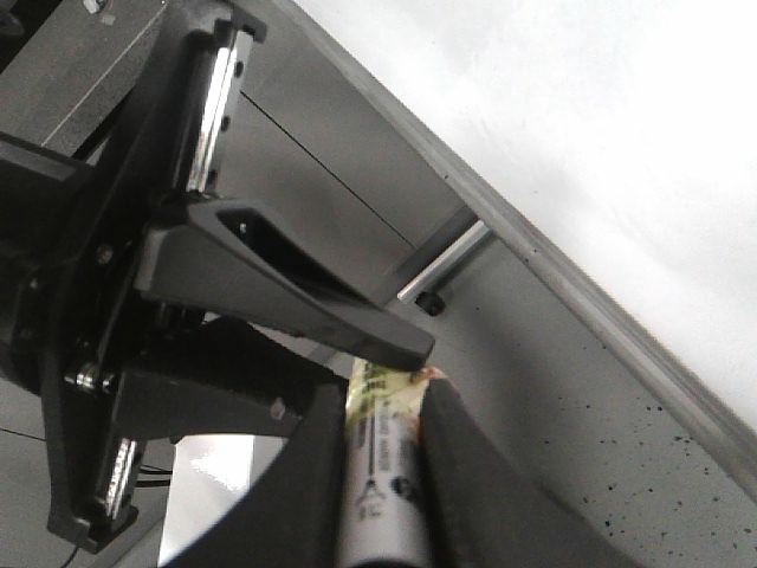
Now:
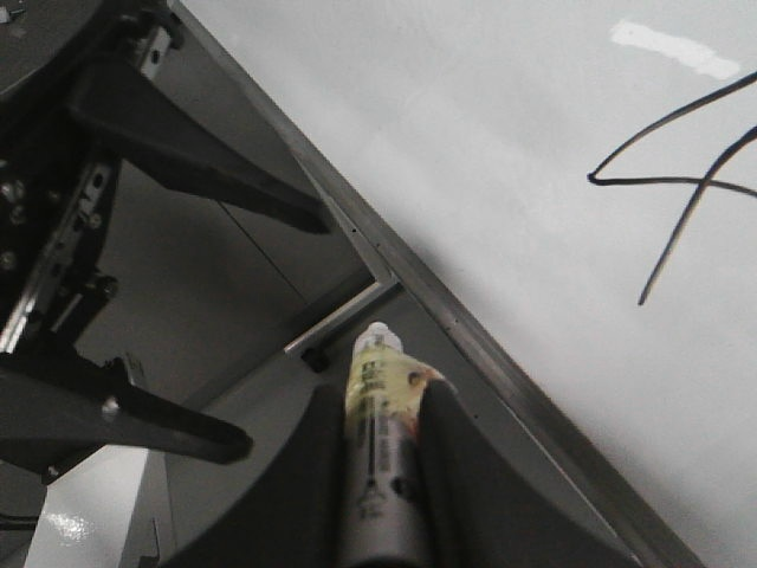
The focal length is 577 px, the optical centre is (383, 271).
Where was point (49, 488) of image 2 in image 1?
[177, 446]
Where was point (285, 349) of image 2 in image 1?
[398, 296]
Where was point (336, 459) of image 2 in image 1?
on the gripper
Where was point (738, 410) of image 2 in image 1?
out of view
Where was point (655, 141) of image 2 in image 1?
out of view
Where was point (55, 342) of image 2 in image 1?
moved
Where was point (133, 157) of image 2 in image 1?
moved
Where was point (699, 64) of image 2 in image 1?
out of view
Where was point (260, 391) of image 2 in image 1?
hidden
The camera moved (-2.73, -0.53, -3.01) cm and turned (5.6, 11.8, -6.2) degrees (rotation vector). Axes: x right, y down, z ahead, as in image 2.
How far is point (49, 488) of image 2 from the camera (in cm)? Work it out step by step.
In image 1: (177, 446)
Lens distortion: small
With the camera's turn undone = (177, 446) rotated by (-5.6, -11.8, 6.2) degrees = (-5, 499)
Shift in x = -5 - 49 = -54 px
Pixels from centre = -5 - 383 = -388 px
Depth = (focal length × move right - pixels from centre × move ahead) / shift = (577 × (-2.73) - (-388) × (-3.01)) / (-54) = (-1575.21 - 1167.88) / (-54) = -2743.09 / (-54) = 50.8 cm
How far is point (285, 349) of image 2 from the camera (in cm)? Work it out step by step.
In image 1: (398, 296)
Lens distortion: small
With the camera's turn undone = (398, 296) rotated by (-5.6, -11.8, 6.2) degrees = (272, 349)
Shift in x = 272 - 285 = -13 px
Pixels from centre = 272 - 383 = -111 px
Depth = (focal length × move right - pixels from centre × move ahead) / shift = (577 × (-2.73) - (-111) × (-3.01)) / (-13) = (-1575.21 - 334.11) / (-13) = -1909.32 / (-13) = 146.9 cm
